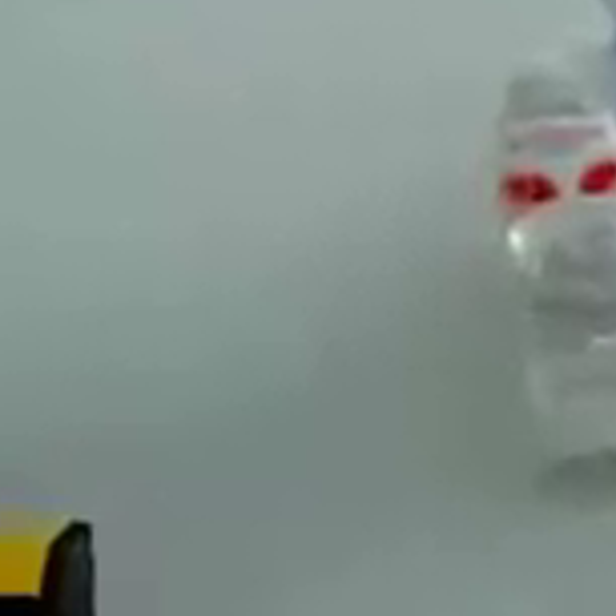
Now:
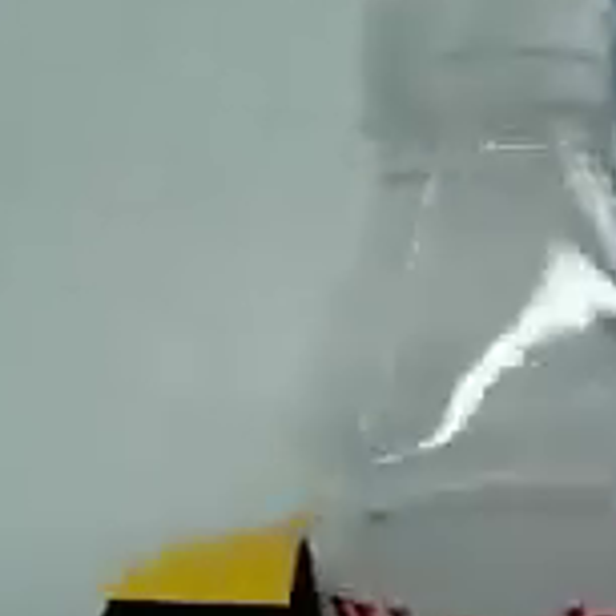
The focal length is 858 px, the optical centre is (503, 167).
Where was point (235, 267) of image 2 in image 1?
[437, 139]
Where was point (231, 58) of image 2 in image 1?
[430, 70]
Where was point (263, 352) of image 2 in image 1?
[451, 166]
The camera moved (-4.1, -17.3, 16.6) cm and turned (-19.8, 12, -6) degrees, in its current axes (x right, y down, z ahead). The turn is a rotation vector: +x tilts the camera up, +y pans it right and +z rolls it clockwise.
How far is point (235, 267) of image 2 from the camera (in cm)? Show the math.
Match in image 1: (437, 139)
Lens distortion: too large to triangulate
Depth by eye ≈ 18.6 cm
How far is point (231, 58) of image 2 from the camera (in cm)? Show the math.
Match in image 1: (430, 70)
Lens distortion: too large to triangulate
Depth by eye ≈ 21.5 cm
